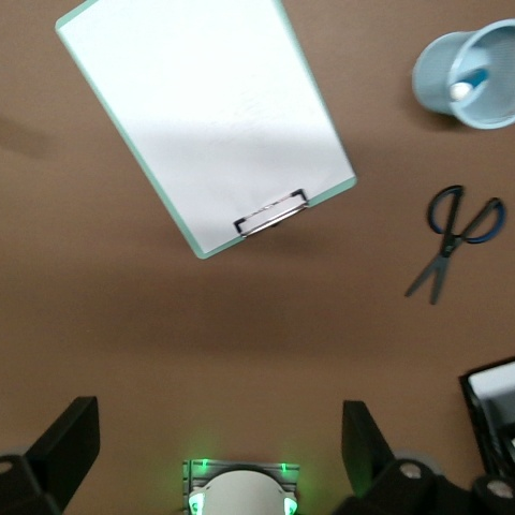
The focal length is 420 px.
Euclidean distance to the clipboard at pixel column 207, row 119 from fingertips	382 millimeters
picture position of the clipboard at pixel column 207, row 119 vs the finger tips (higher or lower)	higher
